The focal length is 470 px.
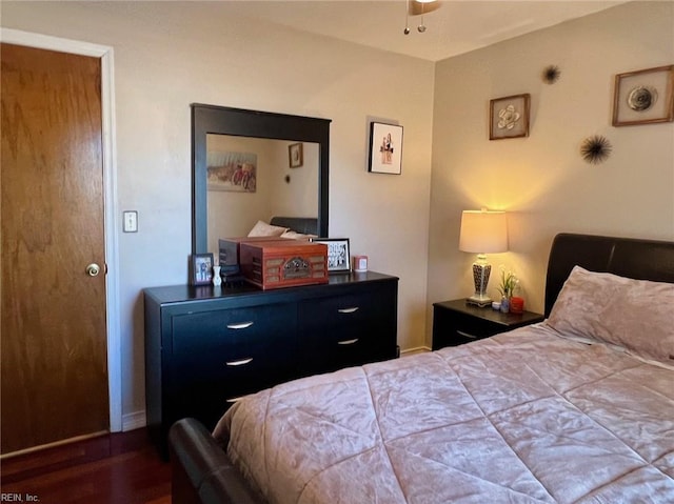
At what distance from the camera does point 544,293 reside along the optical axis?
120 inches

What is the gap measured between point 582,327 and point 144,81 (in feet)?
8.77

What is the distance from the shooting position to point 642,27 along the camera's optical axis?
258 cm

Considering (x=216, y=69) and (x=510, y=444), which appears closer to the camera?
(x=510, y=444)

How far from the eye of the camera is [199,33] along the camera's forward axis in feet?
9.17

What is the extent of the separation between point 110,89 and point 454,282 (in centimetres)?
274

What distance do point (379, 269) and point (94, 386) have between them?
6.95 ft

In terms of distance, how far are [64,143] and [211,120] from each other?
0.80 meters

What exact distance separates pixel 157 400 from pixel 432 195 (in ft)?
8.58

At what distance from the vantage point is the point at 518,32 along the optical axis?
10.3ft

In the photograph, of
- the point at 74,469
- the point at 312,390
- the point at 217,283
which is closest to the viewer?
the point at 312,390

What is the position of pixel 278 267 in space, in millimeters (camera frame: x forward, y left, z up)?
(2742, 341, -92)

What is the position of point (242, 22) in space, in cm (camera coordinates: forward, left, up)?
(292, 59, 143)

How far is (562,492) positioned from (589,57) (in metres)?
2.64

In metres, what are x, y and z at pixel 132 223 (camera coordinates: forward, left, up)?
(2.69, 1.17, 0.16)

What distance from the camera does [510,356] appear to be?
6.76ft

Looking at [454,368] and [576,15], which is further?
[576,15]

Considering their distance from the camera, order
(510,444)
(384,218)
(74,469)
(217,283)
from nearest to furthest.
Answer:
(510,444), (74,469), (217,283), (384,218)

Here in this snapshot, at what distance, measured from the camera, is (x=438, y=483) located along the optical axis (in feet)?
3.64

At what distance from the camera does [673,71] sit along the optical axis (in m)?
2.46

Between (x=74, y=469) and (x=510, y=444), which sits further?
(x=74, y=469)

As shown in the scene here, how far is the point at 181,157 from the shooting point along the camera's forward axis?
2.81 metres

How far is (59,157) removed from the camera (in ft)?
8.07
